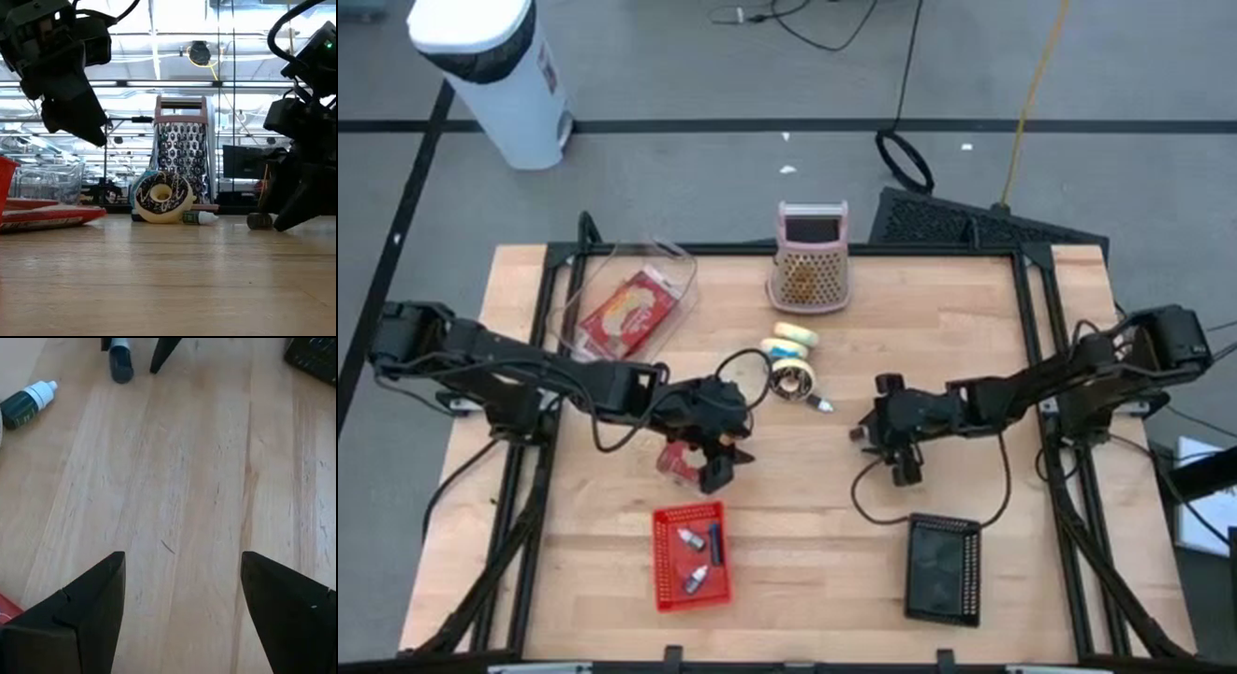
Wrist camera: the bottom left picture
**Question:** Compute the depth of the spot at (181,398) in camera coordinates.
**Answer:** ~10.4 in

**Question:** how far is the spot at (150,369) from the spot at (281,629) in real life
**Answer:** ~9.5 in

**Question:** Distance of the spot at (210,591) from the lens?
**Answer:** ~8.4 in

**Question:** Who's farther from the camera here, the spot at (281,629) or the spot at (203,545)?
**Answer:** The spot at (203,545)

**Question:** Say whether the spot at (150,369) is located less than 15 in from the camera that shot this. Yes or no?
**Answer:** Yes

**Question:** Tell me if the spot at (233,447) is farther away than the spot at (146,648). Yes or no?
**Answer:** Yes

